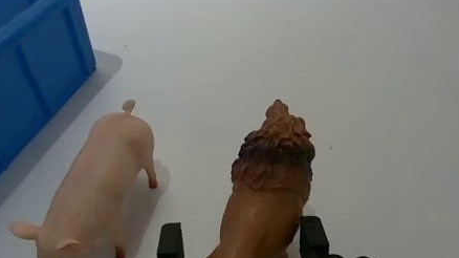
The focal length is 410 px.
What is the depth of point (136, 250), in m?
0.20
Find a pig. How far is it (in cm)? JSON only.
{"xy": [95, 196], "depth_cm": 17.3}
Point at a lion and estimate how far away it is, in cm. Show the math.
Pixel: (258, 212)
Edges: (226, 206), (297, 228)
Size in pixels = √((297 − 226)² + (228 − 206)²) = 74 px
Real size ≈ 3.0 cm
Depth = focal length × real size ÷ size in pixels = 410 × 3.0 ÷ 74 = 16.6 cm
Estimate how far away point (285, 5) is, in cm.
37.3
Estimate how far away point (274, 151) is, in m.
0.17
